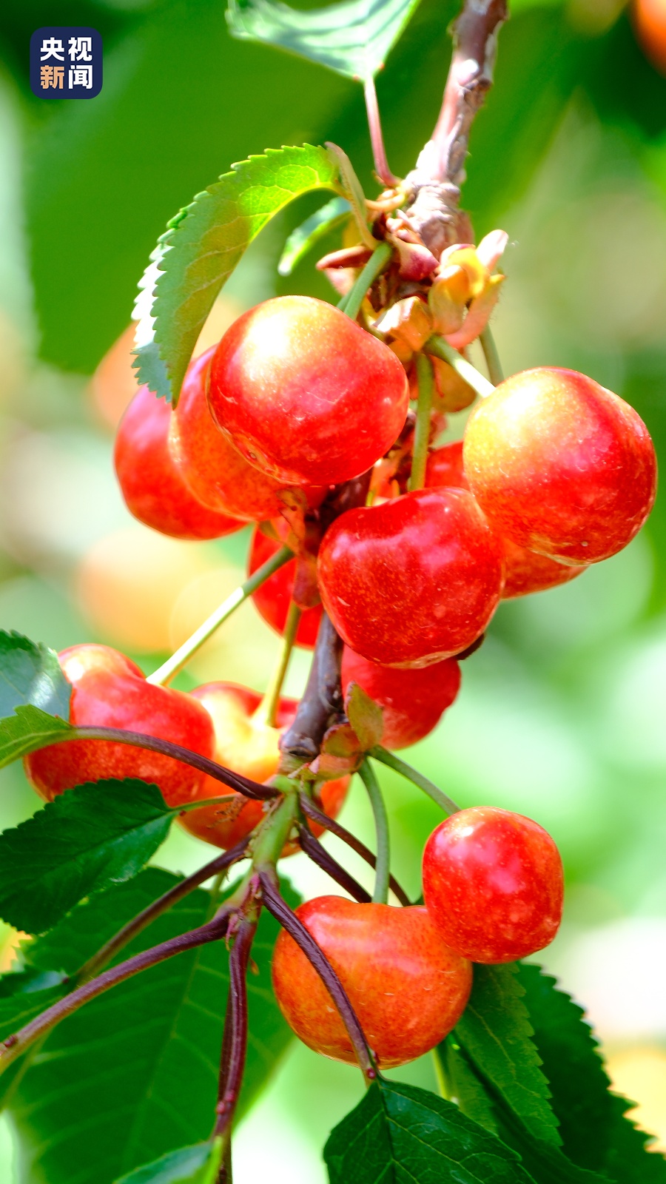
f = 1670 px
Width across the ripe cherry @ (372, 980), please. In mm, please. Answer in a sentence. My estimate is 23 millimetres.
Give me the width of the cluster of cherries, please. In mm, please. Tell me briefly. Around 67 millimetres across.
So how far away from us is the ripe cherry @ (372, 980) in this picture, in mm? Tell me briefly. Depth: 193 millimetres.
